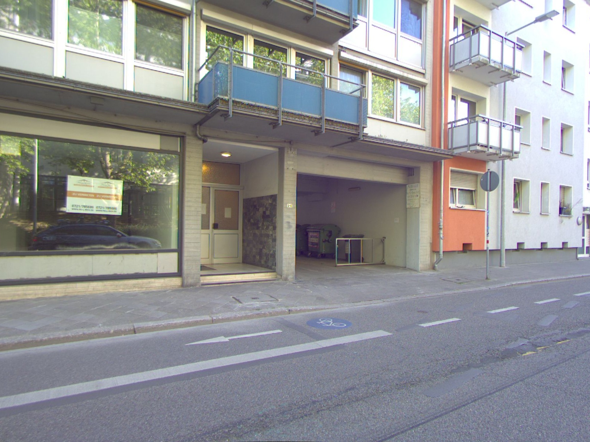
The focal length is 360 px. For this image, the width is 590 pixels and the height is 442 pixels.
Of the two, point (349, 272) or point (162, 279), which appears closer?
point (162, 279)

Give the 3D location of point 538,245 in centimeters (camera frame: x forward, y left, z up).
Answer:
(1661, -1083, -105)

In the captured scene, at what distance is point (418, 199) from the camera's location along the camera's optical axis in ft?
40.3

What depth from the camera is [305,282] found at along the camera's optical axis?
29.5ft

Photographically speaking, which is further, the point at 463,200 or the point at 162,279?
the point at 463,200

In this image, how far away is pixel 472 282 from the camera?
10306 mm

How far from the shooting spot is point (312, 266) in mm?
11323

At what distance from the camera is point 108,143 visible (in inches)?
289

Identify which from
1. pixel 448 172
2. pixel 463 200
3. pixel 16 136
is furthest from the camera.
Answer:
pixel 463 200

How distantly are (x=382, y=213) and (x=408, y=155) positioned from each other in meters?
2.70

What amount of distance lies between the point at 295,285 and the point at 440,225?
6490 millimetres

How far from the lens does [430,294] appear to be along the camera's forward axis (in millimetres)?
8505

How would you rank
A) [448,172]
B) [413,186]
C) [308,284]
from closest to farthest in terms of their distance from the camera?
1. [308,284]
2. [413,186]
3. [448,172]

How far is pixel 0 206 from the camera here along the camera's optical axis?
34.0 ft

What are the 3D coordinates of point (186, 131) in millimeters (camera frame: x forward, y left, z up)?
(8085, 2455, 1926)

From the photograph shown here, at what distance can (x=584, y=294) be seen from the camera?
8.85 m

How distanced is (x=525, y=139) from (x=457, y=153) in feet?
15.7

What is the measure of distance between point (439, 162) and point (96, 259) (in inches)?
417

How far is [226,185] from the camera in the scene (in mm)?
11206

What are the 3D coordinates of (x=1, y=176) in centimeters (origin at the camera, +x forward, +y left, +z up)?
(1036, 862, 124)

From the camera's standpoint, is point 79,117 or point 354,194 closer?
point 79,117

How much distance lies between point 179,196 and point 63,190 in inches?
88.5

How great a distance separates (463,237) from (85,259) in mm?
11980
